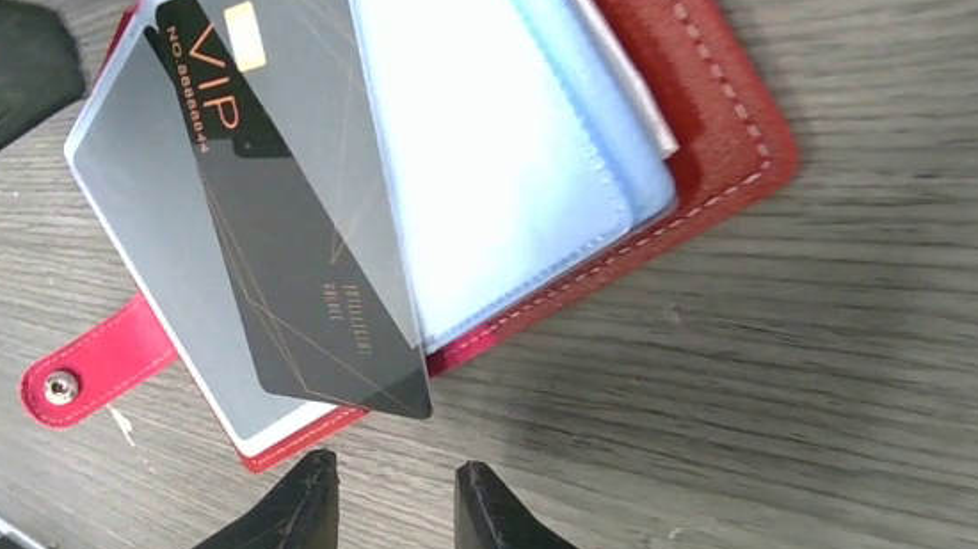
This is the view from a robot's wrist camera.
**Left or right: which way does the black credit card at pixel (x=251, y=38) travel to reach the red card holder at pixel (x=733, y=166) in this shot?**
Right

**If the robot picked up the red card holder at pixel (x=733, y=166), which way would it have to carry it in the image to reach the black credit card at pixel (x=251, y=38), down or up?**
Up

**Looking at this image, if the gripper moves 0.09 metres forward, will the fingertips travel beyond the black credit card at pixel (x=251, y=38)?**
Yes

